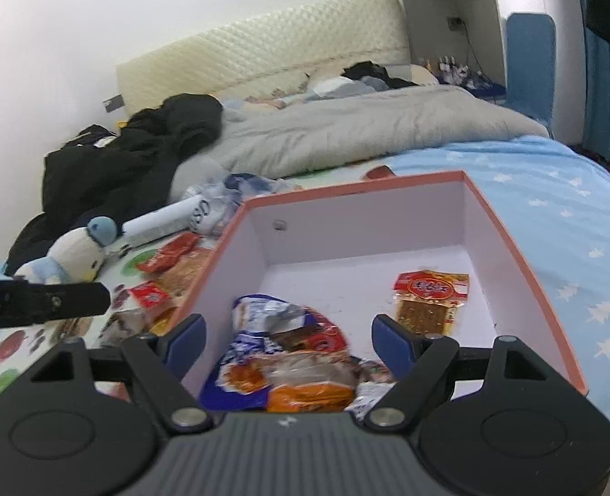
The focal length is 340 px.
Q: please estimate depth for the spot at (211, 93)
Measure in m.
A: 1.839 m
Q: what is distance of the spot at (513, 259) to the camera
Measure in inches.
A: 10.1 in
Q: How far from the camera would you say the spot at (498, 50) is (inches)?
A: 54.5 in
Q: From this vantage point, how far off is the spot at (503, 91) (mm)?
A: 1486 mm
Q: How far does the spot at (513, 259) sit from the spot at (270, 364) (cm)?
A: 24.2 cm
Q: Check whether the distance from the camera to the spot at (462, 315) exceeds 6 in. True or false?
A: True
